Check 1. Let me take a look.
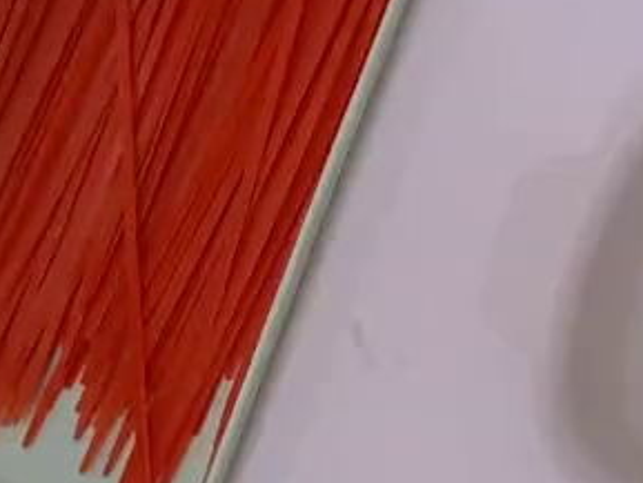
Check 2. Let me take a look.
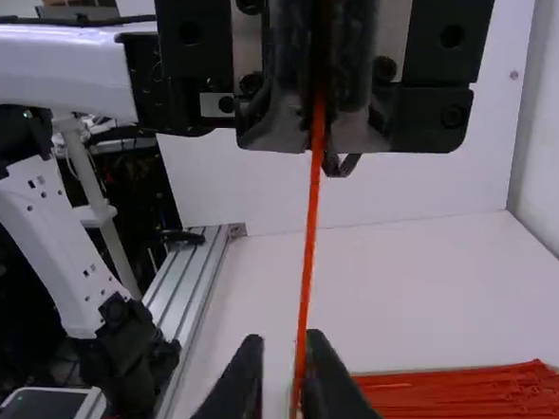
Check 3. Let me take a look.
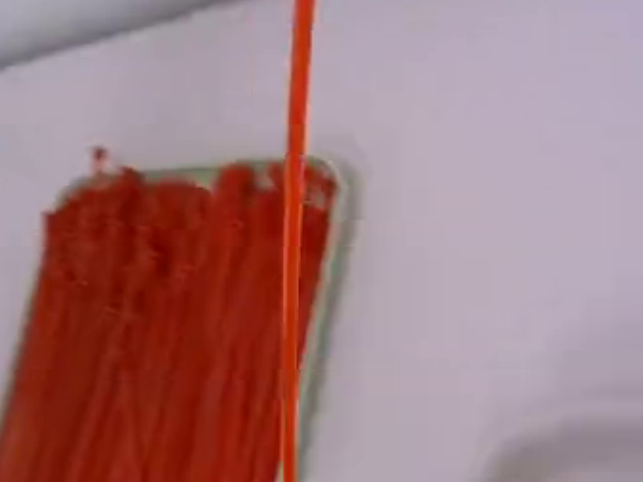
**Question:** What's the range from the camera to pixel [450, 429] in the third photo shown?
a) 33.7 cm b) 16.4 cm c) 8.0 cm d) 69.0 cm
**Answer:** a

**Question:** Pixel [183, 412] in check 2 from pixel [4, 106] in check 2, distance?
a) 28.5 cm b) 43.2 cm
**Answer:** b

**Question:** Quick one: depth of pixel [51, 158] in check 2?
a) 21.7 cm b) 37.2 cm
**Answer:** b

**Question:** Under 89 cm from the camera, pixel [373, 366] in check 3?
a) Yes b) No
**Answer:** a

